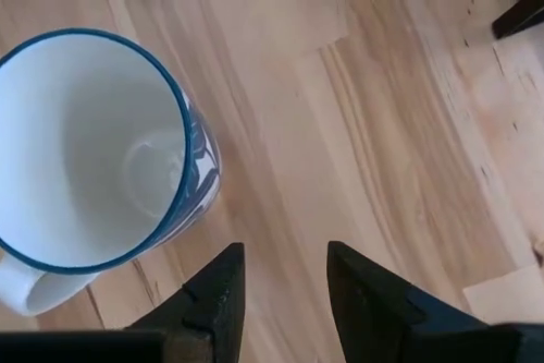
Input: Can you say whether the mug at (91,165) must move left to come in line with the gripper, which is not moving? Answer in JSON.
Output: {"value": false}
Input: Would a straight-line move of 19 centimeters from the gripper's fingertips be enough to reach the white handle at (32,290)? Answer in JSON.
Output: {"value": true}
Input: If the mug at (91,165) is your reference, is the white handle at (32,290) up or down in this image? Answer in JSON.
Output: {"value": "down"}
